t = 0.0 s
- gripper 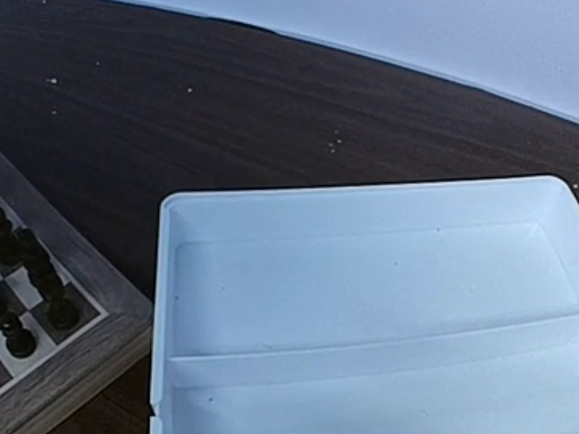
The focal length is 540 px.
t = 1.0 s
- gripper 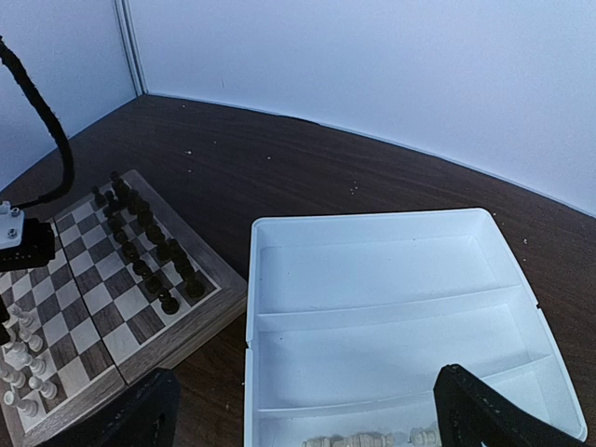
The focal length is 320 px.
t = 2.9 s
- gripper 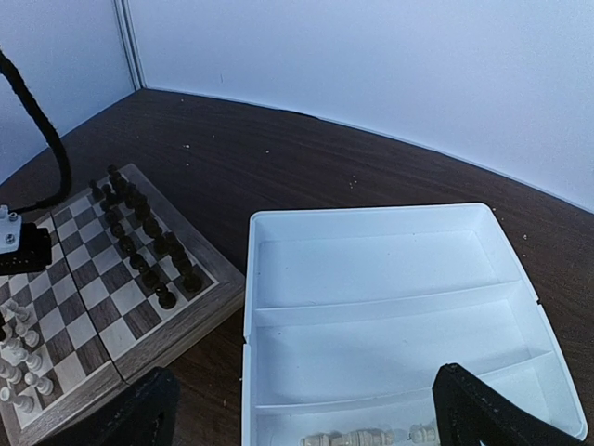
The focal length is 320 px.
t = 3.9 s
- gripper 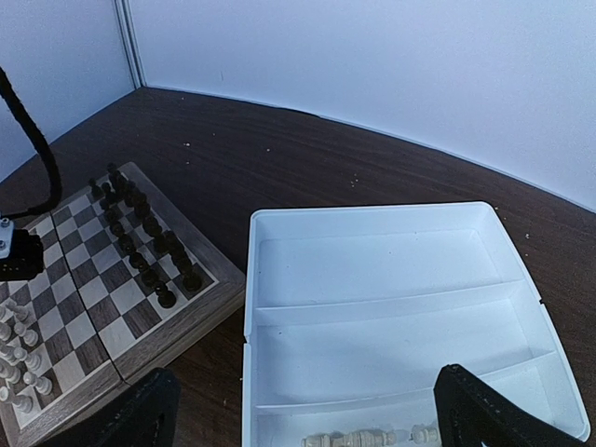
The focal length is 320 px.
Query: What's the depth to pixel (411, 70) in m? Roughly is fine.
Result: 0.44 m
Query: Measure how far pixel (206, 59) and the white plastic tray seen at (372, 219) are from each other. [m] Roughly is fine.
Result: 0.52 m
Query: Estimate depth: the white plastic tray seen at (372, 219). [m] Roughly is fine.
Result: 0.32 m
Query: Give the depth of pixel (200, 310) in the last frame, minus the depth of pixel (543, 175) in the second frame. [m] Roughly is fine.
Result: -0.17 m
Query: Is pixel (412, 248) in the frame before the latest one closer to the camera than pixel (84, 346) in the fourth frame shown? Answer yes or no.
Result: no
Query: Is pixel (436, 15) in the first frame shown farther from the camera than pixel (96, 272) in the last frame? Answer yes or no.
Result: yes
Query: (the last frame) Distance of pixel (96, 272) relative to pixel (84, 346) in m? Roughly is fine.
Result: 0.08 m
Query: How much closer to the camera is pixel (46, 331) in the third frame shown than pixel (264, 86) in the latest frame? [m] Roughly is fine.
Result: 0.36 m
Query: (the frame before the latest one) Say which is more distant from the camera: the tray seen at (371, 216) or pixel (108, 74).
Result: pixel (108, 74)
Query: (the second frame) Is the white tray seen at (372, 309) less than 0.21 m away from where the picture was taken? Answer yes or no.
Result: no
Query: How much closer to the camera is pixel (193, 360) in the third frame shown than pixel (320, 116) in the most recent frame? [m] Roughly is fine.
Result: 0.32 m
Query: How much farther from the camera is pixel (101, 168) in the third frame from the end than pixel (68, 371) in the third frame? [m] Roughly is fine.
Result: 0.27 m
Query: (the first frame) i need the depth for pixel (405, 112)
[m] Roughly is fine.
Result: 0.46 m
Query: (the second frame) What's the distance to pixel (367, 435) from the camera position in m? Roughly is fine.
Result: 0.20 m
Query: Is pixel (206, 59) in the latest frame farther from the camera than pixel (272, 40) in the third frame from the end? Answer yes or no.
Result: yes
